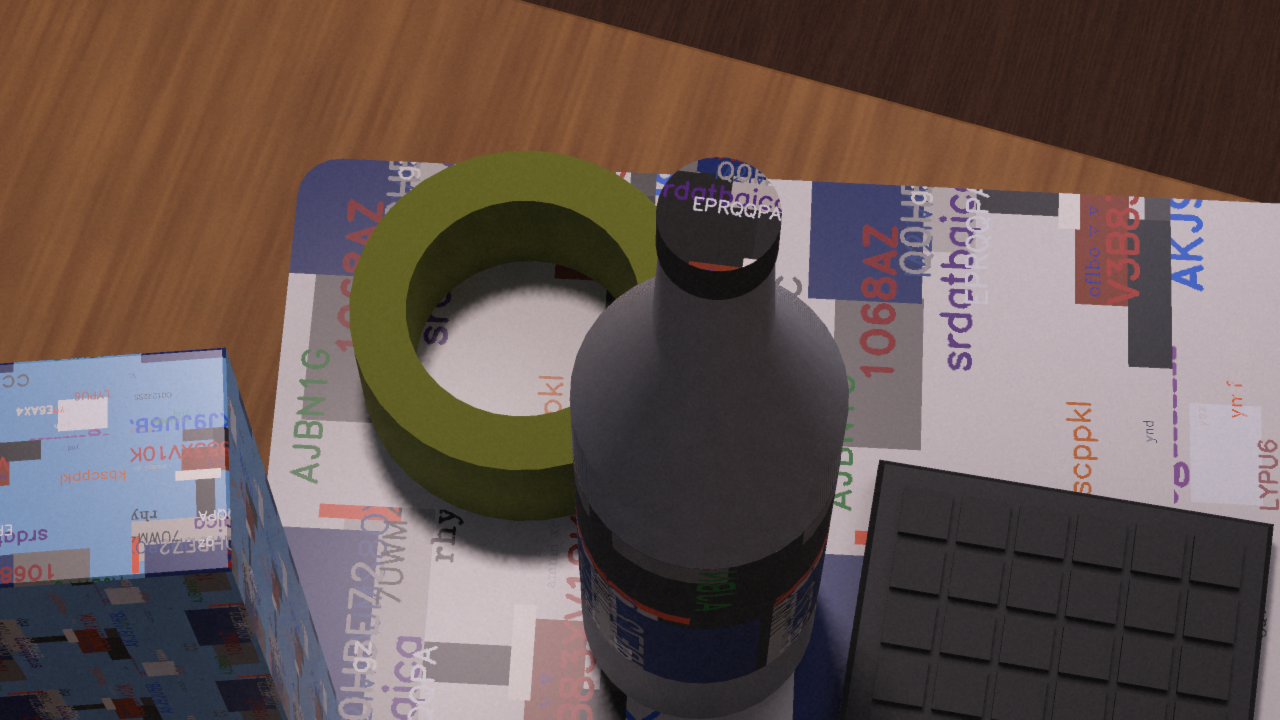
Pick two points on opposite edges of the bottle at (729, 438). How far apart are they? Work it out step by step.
True size ≈ 7.3 cm
Opposite edges: (572, 438), (843, 438)
Apparent size = 843 - 572 = 271 px
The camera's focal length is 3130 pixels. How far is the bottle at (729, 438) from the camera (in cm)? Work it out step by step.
Depth = focal length · true size / apparent size = 3130 · 7.3 / 271 = 84.3 cm
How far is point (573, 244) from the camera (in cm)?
104.9
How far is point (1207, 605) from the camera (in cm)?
100.4
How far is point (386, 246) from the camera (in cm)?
101.9
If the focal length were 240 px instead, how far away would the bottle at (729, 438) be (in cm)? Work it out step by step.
Depth = focal length · true size / apparent size = 240 · 7.3 / 271 = 6.5 cm
